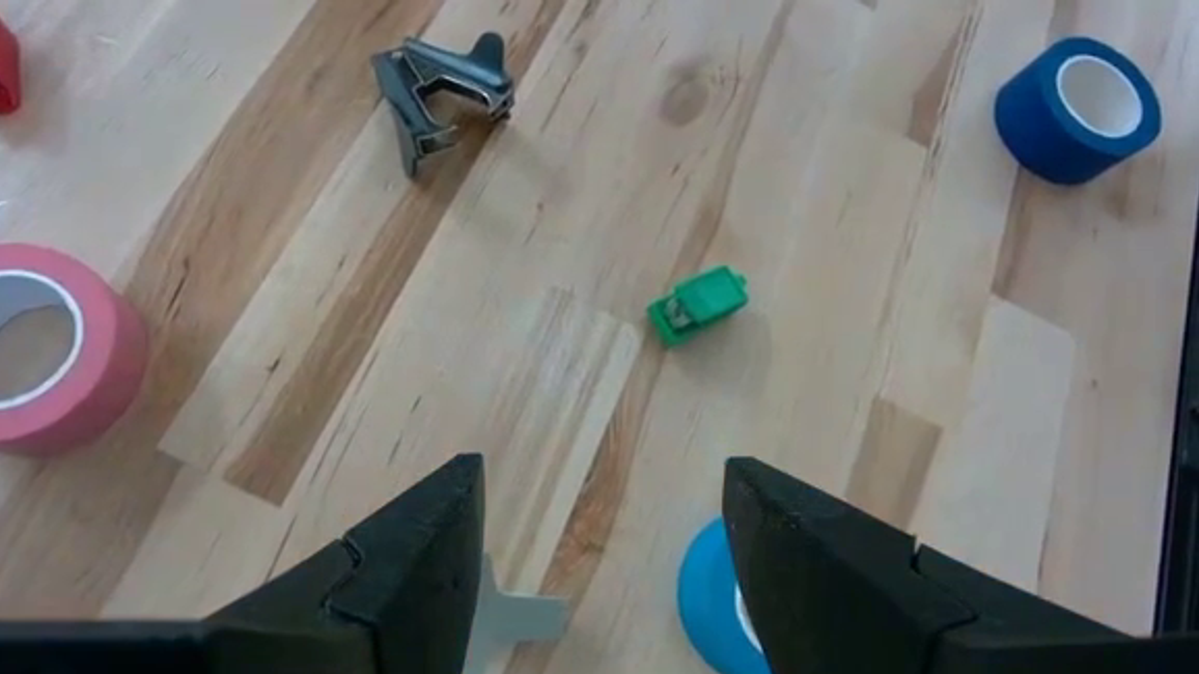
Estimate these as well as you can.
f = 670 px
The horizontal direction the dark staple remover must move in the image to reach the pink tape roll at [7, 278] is left.
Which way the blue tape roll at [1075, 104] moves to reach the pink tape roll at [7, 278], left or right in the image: left.
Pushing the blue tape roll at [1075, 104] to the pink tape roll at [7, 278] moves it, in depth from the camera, closer
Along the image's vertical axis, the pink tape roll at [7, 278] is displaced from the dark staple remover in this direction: down.
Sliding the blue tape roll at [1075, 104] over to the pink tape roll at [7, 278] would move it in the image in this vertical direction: down.
